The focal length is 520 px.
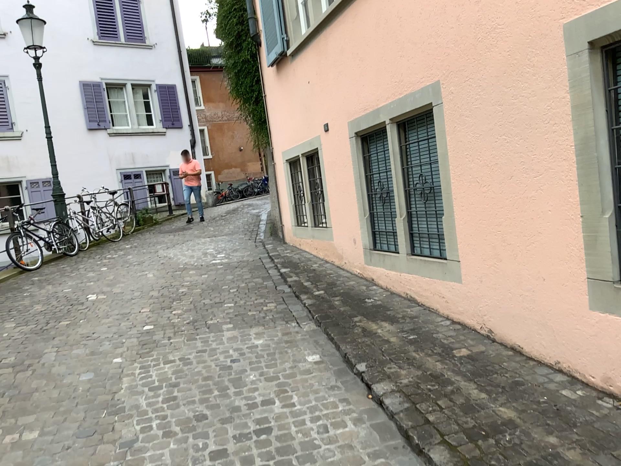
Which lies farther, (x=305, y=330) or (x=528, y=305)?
(x=305, y=330)

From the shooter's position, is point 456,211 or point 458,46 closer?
point 458,46

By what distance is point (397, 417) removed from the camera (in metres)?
2.64

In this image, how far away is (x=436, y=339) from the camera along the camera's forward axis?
3518 millimetres

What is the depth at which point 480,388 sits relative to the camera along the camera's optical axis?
2801 mm

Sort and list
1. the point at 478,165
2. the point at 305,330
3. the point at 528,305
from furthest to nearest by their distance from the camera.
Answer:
the point at 305,330 → the point at 478,165 → the point at 528,305

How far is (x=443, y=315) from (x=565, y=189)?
62.8 inches

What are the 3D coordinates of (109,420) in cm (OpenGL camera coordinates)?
(-113, -107, -298)

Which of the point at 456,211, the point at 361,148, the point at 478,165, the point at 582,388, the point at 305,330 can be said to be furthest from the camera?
the point at 361,148

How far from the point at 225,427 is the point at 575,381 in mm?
1894

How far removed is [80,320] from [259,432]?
2976 mm

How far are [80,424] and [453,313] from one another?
2551mm

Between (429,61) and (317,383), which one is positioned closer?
(317,383)

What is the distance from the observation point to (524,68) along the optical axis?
2.75 metres

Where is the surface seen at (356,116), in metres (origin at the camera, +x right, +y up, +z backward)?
(0.47, 1.07, -4.77)

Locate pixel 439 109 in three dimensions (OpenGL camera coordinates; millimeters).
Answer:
(917, 848, -3543)

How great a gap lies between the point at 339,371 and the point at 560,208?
1665mm

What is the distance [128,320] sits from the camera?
16.0ft

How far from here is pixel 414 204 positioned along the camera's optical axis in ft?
13.6

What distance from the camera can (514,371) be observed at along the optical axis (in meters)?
2.96

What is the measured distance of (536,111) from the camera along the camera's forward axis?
8.91 feet

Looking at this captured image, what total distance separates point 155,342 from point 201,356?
0.60 metres

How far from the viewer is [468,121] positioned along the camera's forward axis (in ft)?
10.6
